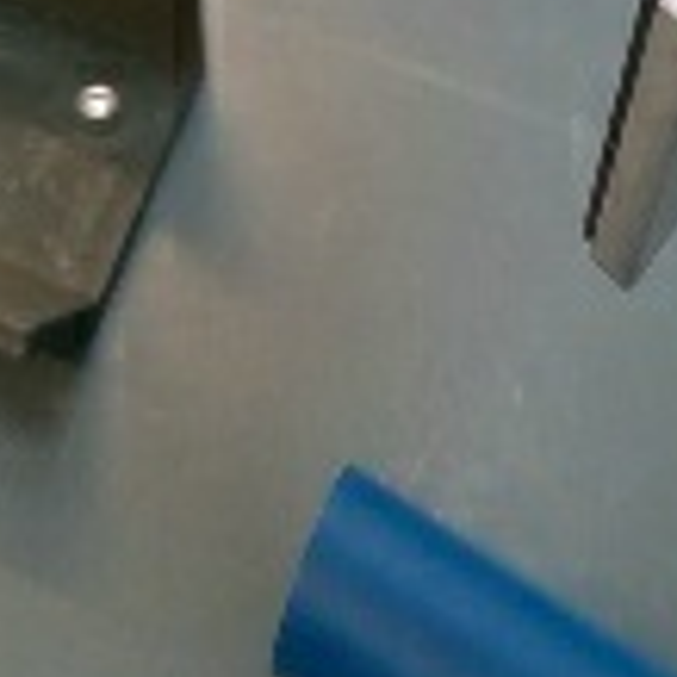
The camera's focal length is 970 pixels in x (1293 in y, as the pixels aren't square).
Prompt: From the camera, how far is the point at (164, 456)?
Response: about 26.7 cm

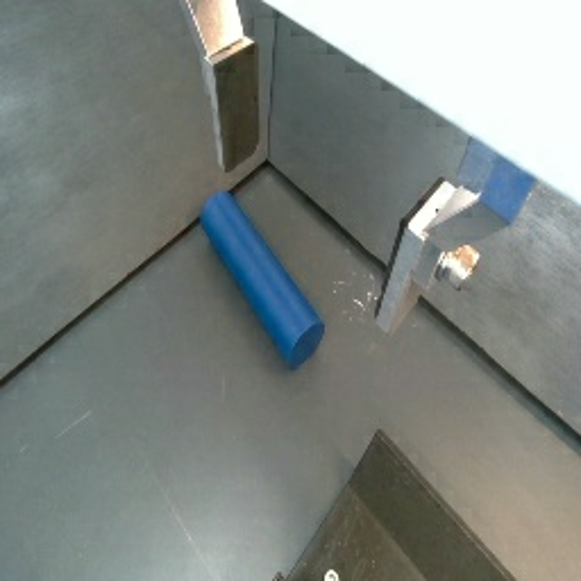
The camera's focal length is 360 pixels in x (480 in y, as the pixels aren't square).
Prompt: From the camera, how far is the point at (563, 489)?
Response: about 26.6 cm

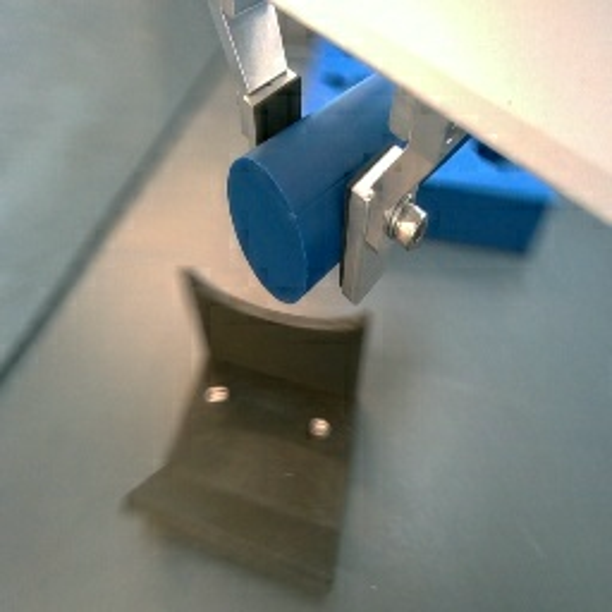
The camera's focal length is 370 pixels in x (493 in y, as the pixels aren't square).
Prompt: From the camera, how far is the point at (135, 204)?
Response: about 39.2 cm

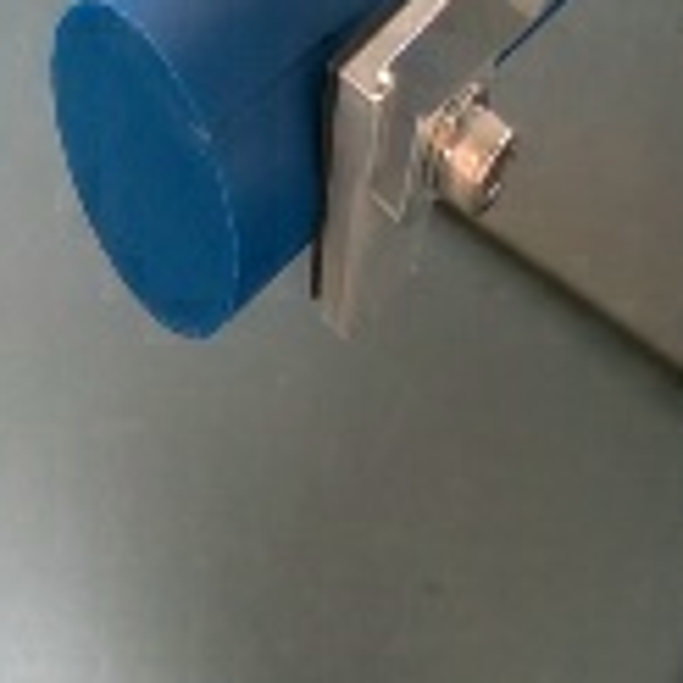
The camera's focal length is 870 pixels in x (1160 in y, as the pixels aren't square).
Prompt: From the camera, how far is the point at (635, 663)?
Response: about 27.2 cm

